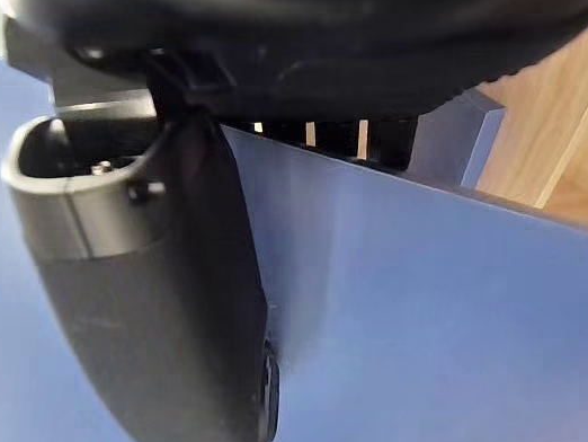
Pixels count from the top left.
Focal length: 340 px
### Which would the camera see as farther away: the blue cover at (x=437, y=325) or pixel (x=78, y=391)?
Pixel (x=78, y=391)

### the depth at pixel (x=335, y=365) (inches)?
Approximately 4.7 inches

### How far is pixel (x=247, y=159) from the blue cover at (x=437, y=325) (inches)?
Approximately 3.0 inches

